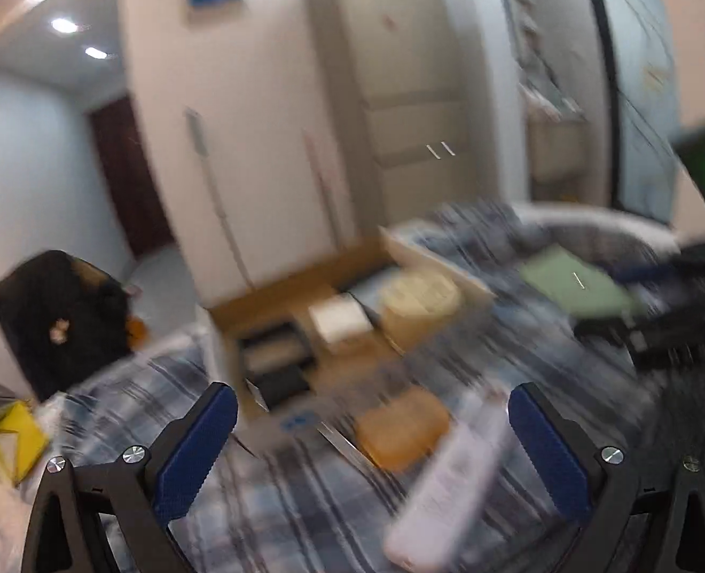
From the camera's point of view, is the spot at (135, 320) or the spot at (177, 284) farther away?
The spot at (177, 284).
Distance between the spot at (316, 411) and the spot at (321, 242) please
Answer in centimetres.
161 centimeters.
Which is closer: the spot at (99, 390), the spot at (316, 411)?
The spot at (316, 411).
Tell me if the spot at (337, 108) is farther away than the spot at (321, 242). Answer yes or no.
No.
